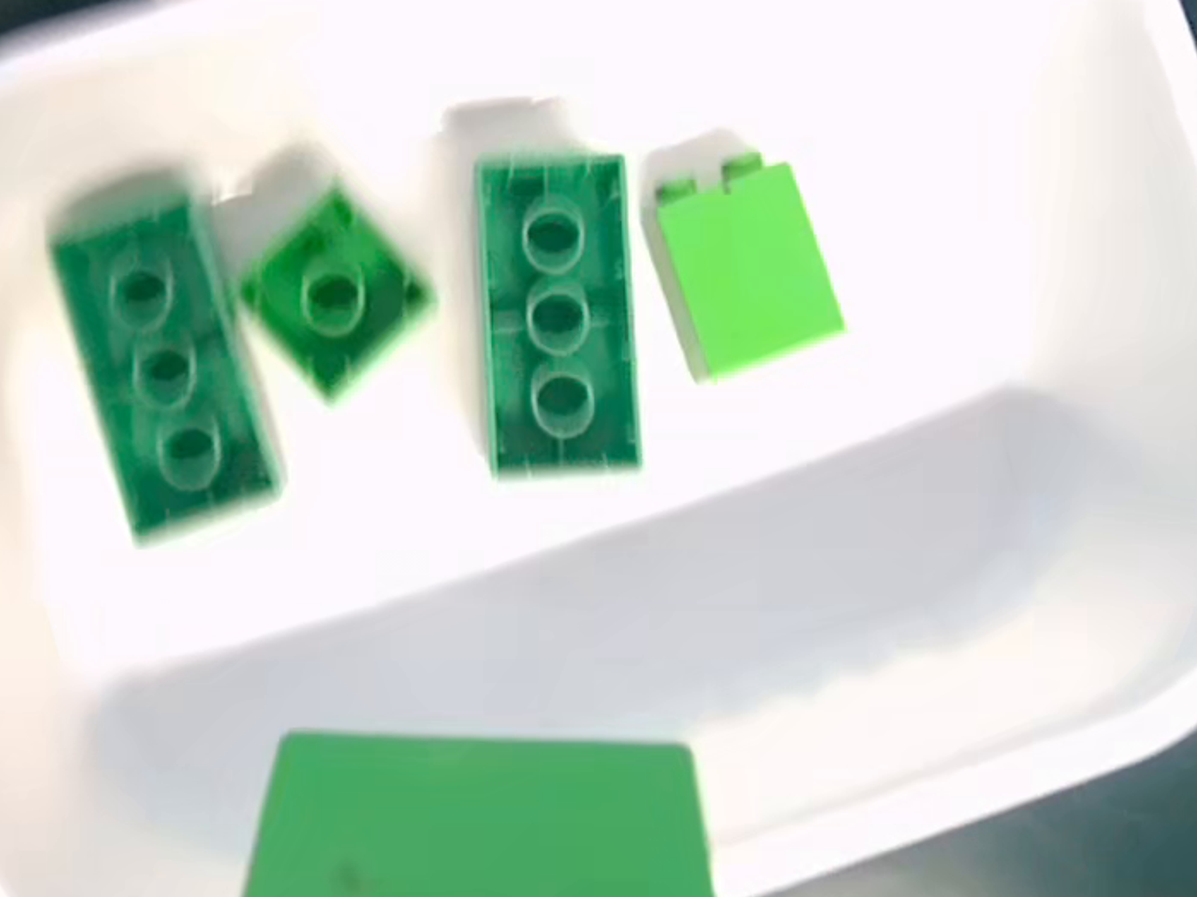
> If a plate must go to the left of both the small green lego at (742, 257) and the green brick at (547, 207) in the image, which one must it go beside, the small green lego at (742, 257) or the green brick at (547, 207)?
the green brick
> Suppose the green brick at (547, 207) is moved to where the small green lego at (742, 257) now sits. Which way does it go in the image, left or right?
right
